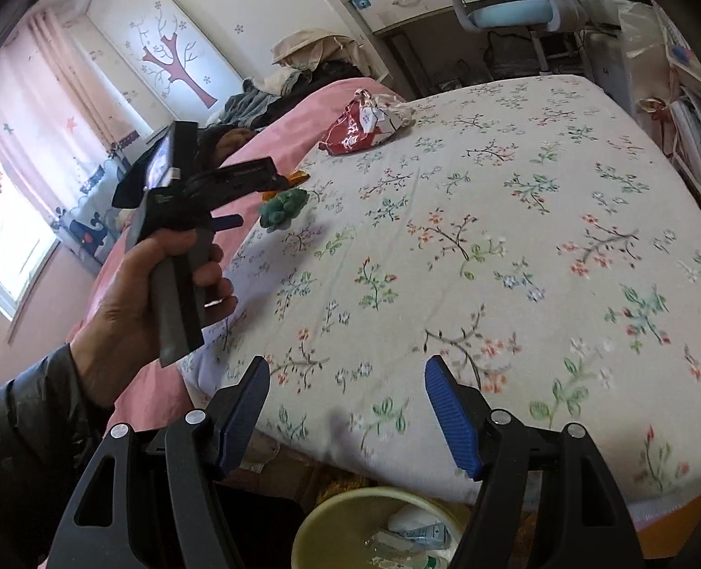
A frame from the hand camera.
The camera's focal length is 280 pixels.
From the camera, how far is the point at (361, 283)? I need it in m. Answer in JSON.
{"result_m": 0.204}

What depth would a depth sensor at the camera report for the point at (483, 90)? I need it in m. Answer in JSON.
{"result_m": 0.315}

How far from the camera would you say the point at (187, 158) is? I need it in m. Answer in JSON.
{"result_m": 0.199}

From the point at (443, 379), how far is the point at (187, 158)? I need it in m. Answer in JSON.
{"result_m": 0.251}

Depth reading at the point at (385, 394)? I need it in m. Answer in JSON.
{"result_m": 0.140}

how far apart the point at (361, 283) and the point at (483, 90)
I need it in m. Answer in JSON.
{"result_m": 0.366}

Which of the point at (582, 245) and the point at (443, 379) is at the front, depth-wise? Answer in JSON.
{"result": "point at (443, 379)"}

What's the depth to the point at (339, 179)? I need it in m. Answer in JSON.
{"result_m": 0.341}

